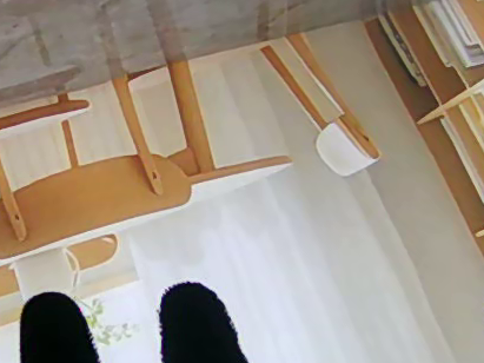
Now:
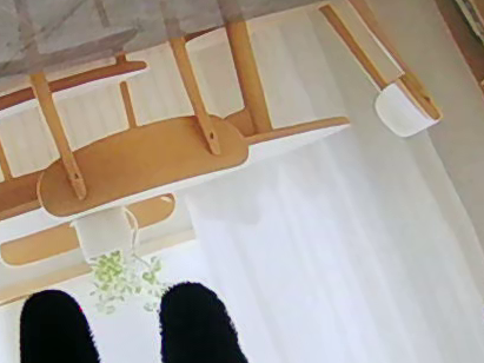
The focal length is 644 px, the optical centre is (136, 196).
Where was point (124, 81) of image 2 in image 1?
[65, 120]
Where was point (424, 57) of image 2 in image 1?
[362, 97]
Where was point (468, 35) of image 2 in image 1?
[404, 76]
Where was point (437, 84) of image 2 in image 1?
[375, 123]
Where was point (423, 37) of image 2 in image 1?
[362, 77]
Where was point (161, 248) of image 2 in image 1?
[103, 289]
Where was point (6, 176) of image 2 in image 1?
out of view
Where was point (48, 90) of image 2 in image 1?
out of view
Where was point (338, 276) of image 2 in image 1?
[282, 316]
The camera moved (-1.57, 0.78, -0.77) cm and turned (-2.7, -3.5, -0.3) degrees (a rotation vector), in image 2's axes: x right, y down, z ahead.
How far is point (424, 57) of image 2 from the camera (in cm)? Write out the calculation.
In image 1: (362, 97)
Lens distortion: small
With the camera's turn undone = (362, 97) rotated by (2.7, 3.5, 0.3) degrees = (410, 64)
Disparity in x = 410 - 424 = -14 px
Pixels from centre = 410 - 136 = 274 px
Depth = (focal length · move right - pixels from centre · move ahead) / disparity = (644 · (-1.57) - 274 · (-0.77)) / (-14) = (-1011.08 - (-210.98)) / (-14) = -800.1 / (-14) = 57.1 cm
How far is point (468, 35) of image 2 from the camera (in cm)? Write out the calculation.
In image 1: (404, 76)
Lens distortion: small
With the camera's turn undone = (404, 76) rotated by (2.7, 3.5, 0.3) degrees = (455, 42)
Disparity in x = 455 - 468 = -13 px
Pixels from centre = 455 - 136 = 319 px
Depth = (focal length · move right - pixels from centre · move ahead) / disparity = (644 · (-1.57) - 319 · (-0.77)) / (-13) = (-1011.08 - (-245.63)) / (-13) = -765.45 / (-13) = 58.9 cm
